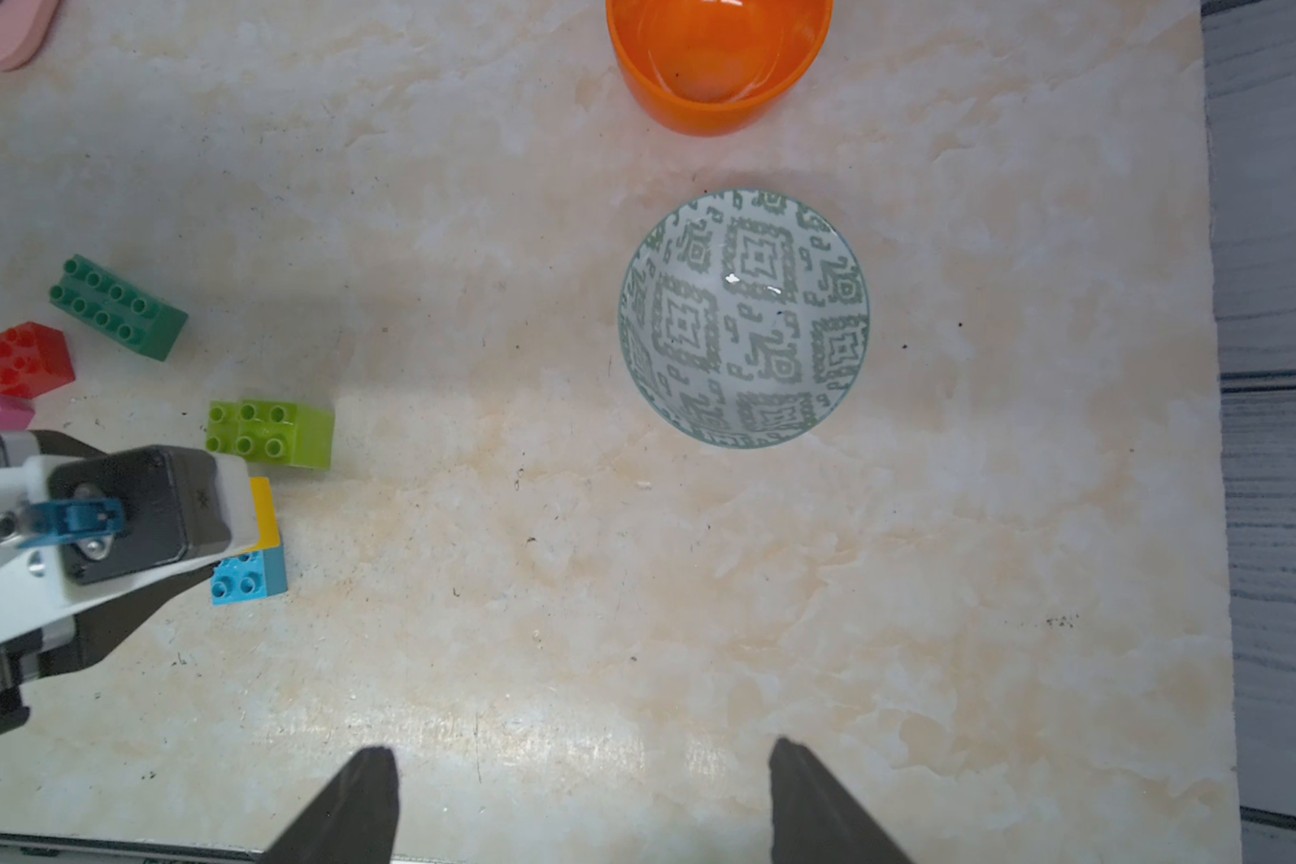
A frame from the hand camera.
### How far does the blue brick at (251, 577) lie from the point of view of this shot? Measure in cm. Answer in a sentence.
Along the camera's viewing axis, the blue brick at (251, 577) is 29.2cm out.

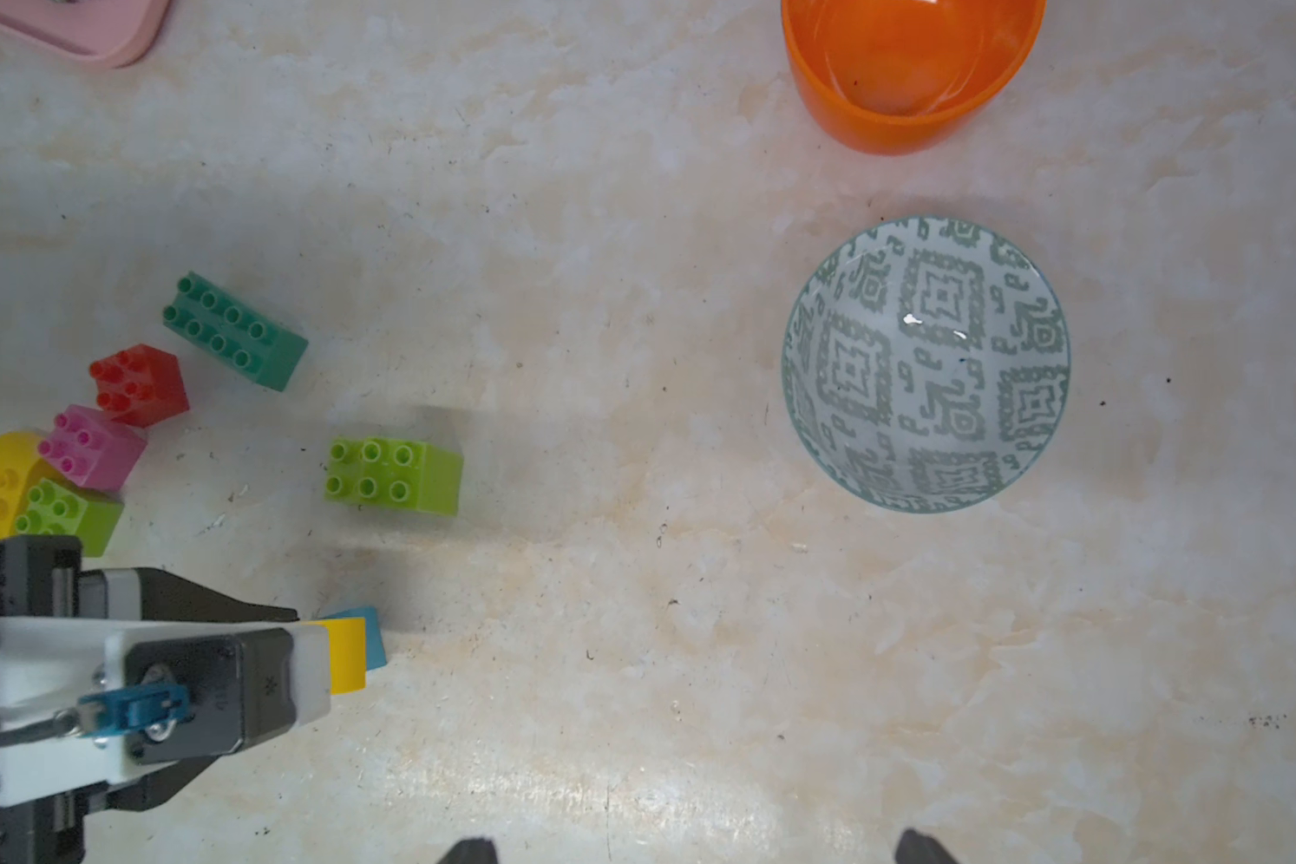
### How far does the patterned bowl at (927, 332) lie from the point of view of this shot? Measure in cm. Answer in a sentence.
Along the camera's viewing axis, the patterned bowl at (927, 332) is 27.2cm out.

